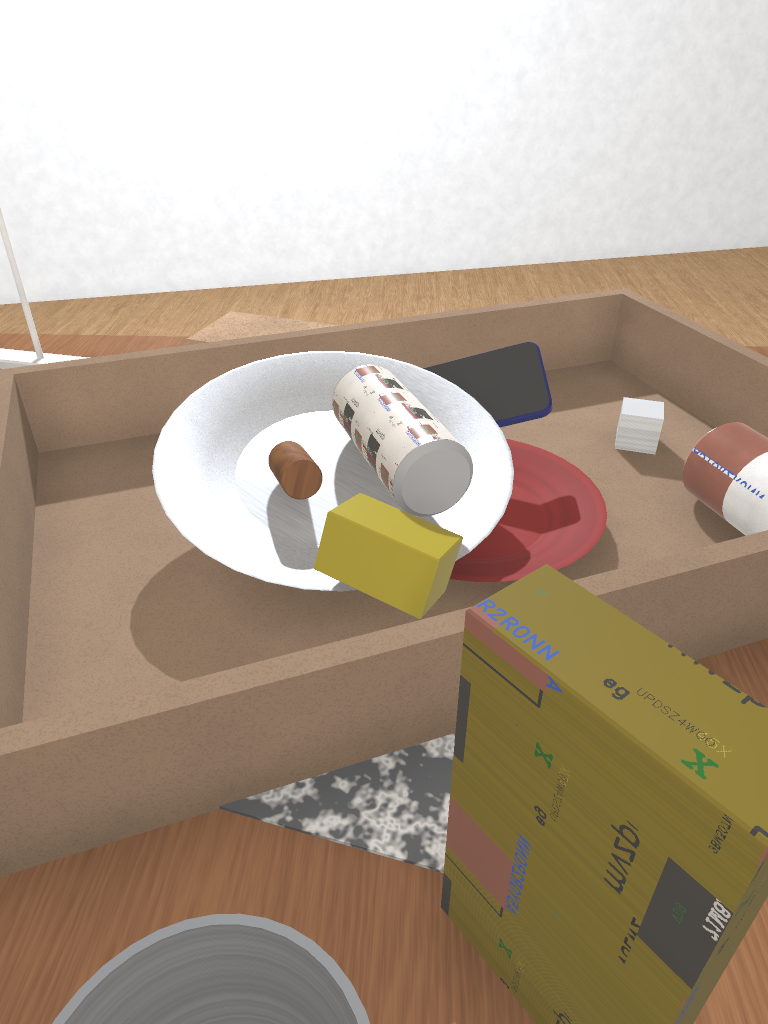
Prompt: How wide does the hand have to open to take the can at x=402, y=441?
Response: Around 5.0 centimetres

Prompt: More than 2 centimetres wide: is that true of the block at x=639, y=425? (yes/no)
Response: Yes

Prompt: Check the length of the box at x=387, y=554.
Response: Around 7.6 centimetres

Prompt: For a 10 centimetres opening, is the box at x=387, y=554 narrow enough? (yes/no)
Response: Yes

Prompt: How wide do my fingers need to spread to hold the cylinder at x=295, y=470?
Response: Around 2.6 centimetres

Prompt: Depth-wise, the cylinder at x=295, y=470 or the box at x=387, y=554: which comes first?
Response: The box

